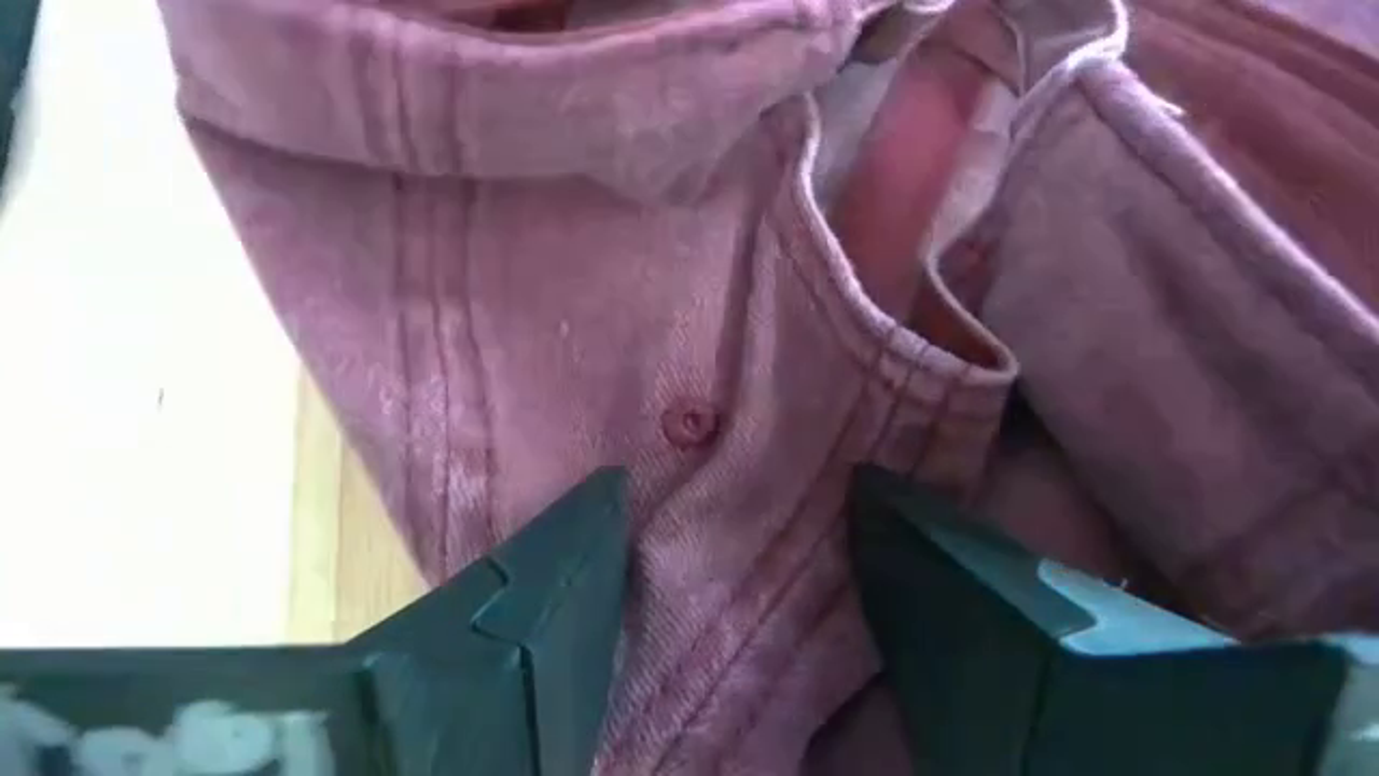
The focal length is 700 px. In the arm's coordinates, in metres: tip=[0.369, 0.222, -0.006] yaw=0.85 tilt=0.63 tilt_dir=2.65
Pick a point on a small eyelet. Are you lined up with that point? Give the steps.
Small eyelet: pixel (690, 425)
Spot straight below the gripper: (753, 508)
Gap right in the image ≈ -0.009 m
Gap up in the image ≈ 0.012 m
Image right, in the arm's axes = (cos(yaw), sin(yaw)) = (cos(0.85), sin(0.85)) = (0.660, 0.751)
Image up, in the arm's axes = (-sin(yaw), cos(yaw)) = (-0.751, 0.660)
Move = gap right × image right + gap up × image up = -0.009 × (0.660, 0.751) + 0.012 × (-0.751, 0.660) = (-0.015, 0.001) m
New position = tip + move = (0.369, 0.222) + (-0.015, 0.001) = (0.354, 0.223) m
Distance to move = √((-0.015)² + 0.001²) = 0.015 m
Lined up (within 0.02 m)? 0.015 < 0.02, so yes
